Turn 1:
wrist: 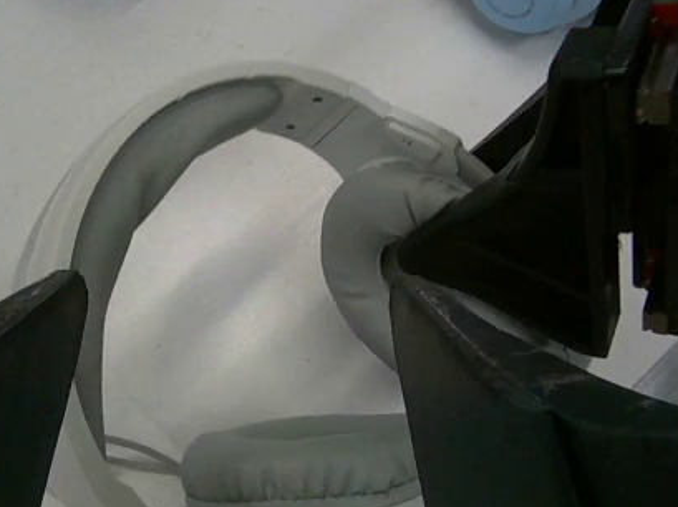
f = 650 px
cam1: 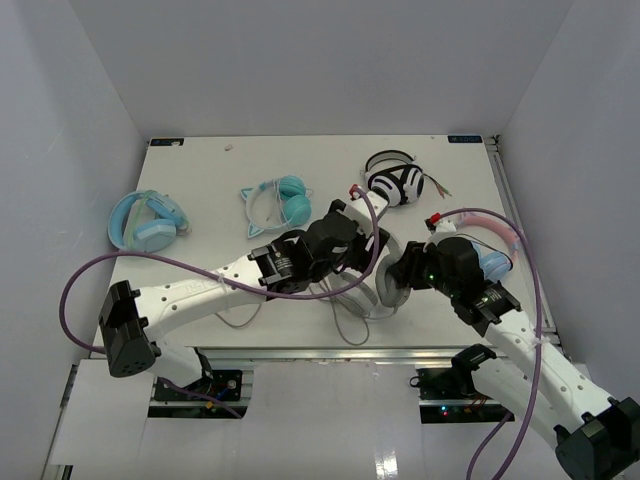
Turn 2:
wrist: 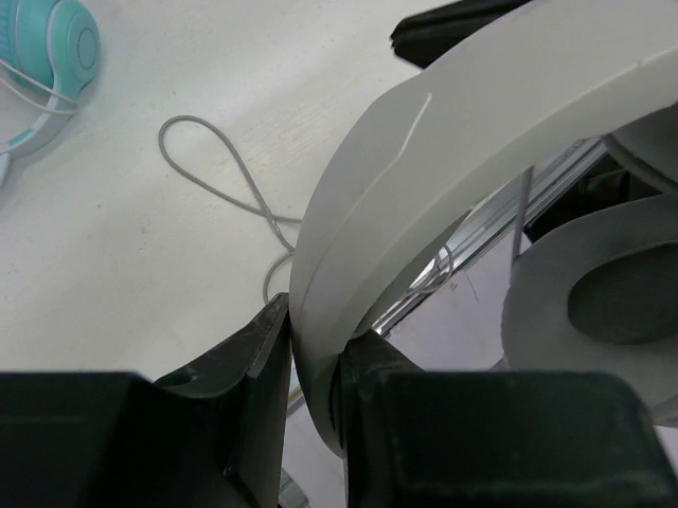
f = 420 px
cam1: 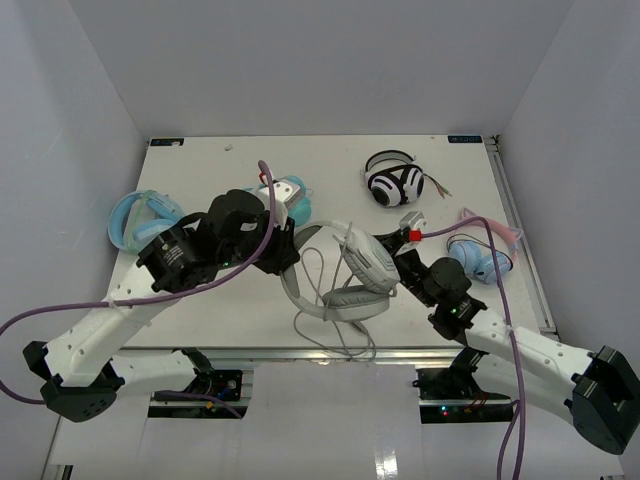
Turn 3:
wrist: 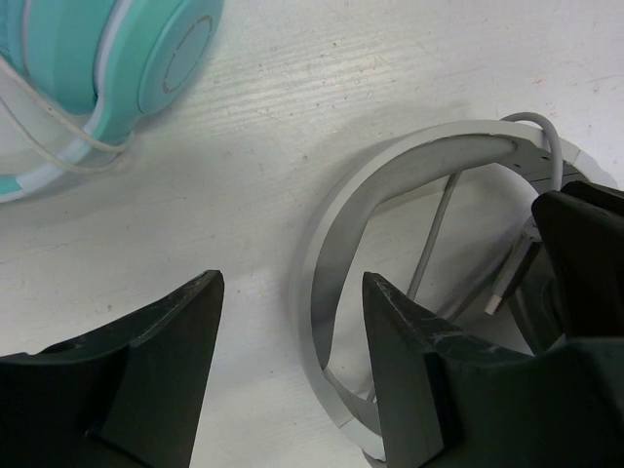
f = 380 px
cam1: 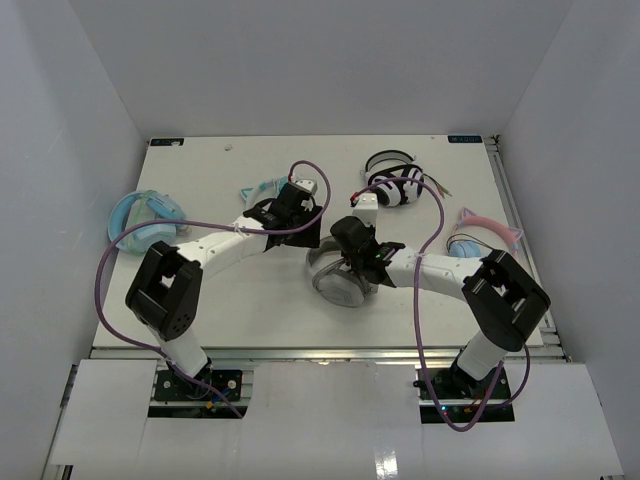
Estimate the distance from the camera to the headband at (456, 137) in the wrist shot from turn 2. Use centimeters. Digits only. 8.1
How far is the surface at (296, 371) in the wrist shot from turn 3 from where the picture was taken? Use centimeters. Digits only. 23.6
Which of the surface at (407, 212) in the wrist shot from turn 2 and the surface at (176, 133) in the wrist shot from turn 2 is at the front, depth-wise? surface at (407, 212) in the wrist shot from turn 2
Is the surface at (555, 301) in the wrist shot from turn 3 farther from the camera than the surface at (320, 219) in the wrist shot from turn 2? yes
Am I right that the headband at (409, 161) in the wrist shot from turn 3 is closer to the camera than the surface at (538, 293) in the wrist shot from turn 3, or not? yes
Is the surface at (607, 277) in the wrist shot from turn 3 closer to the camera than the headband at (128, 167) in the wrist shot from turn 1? yes
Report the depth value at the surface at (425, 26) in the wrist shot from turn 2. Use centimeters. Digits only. 19.6
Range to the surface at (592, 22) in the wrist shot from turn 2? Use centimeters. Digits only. 7.0
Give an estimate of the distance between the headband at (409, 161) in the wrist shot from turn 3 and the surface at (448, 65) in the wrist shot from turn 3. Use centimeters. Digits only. 7.5
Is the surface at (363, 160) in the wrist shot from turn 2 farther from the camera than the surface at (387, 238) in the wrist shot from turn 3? no
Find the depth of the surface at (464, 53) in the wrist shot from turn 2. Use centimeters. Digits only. 8.6
